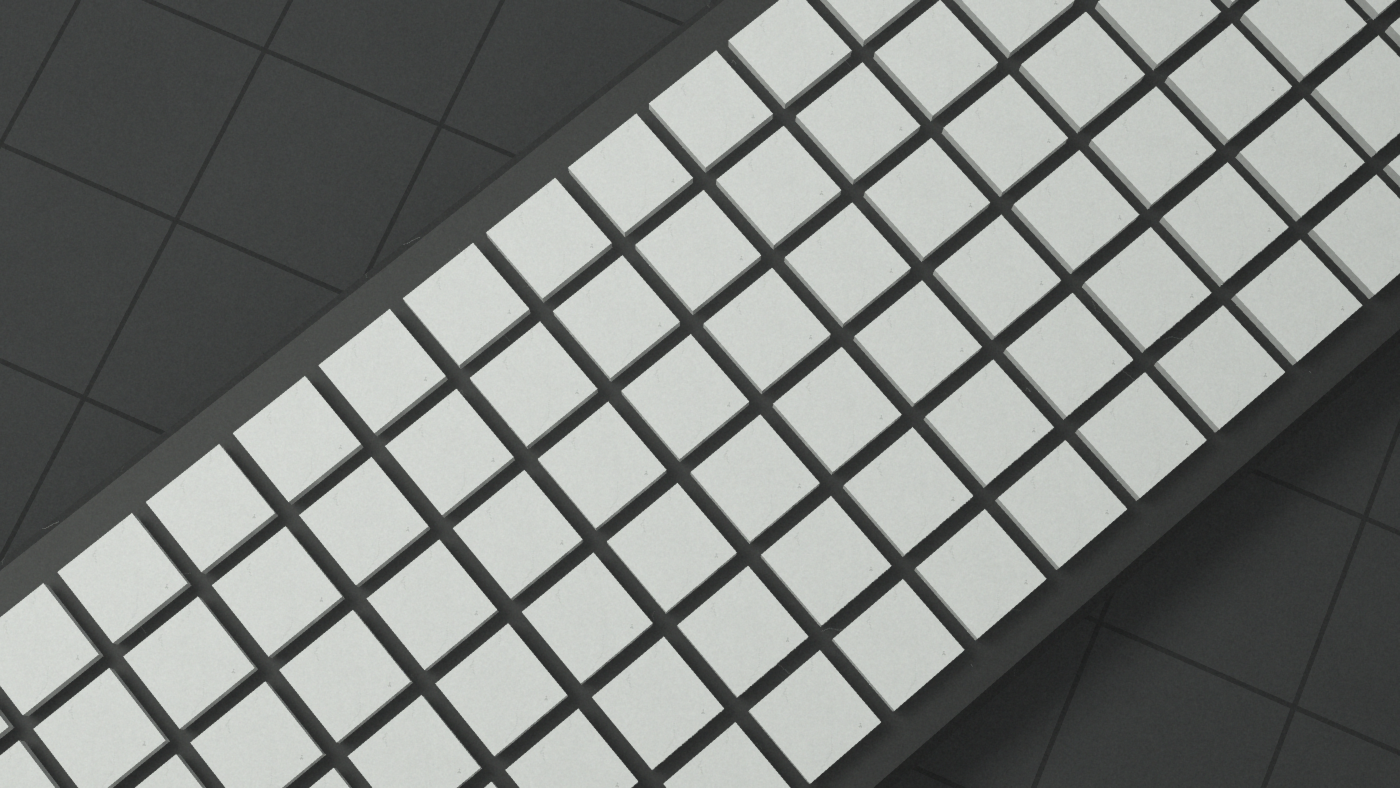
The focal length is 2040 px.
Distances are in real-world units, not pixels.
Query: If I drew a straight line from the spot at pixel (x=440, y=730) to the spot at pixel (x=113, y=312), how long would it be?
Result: It's about 103 mm.
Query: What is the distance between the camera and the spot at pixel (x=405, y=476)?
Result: Estimated at 360 mm.
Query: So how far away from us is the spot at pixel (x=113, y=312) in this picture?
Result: Roughly 380 mm.
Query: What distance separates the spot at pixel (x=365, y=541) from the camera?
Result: Looks like 354 mm.
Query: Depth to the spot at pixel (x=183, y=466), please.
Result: 360 mm from the camera.
